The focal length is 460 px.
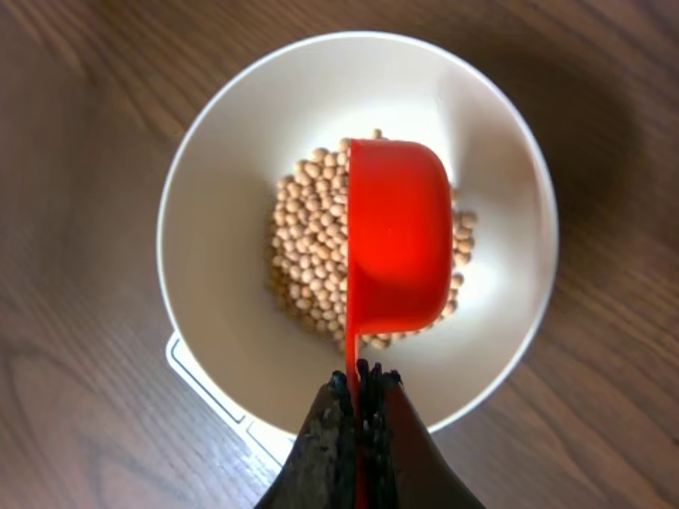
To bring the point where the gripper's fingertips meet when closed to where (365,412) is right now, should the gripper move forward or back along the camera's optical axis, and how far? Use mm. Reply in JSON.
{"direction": "back", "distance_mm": 17}

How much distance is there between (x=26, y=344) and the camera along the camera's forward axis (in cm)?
36.8

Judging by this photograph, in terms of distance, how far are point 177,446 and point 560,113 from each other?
326 millimetres

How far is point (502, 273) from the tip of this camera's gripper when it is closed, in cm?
13.2

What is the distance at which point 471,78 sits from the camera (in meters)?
0.172

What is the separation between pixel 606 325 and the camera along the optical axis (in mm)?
244

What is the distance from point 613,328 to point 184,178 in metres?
0.233

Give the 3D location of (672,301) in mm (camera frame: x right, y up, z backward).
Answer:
(174, -25, -235)

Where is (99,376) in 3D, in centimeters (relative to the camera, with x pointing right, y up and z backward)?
(-17.9, -9.1, -34.4)

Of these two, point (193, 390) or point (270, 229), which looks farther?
point (193, 390)

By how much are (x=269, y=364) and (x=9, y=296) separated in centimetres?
28.1

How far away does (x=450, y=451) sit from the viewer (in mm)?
266

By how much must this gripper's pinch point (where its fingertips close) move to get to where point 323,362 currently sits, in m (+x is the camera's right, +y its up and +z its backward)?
(-0.010, -0.021, -0.140)

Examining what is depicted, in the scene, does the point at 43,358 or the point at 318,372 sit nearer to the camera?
the point at 318,372

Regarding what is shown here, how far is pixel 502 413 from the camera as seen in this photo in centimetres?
25.8

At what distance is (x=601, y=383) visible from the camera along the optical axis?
0.798 ft

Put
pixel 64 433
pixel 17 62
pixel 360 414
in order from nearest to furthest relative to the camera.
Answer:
pixel 360 414 → pixel 64 433 → pixel 17 62

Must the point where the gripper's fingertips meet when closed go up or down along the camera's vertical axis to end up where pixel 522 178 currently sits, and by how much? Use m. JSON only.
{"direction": "up", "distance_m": 0.064}

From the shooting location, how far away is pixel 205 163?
218mm

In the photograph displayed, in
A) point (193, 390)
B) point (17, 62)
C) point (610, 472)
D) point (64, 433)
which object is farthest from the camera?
point (17, 62)

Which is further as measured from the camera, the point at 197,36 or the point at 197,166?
the point at 197,36

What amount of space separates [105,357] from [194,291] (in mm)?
173

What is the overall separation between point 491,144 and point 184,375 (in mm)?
242

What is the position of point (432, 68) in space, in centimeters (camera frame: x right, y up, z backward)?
(3.8, 7.5, -18.4)

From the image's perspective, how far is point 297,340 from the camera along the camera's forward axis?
243 mm

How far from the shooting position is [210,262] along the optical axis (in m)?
0.231
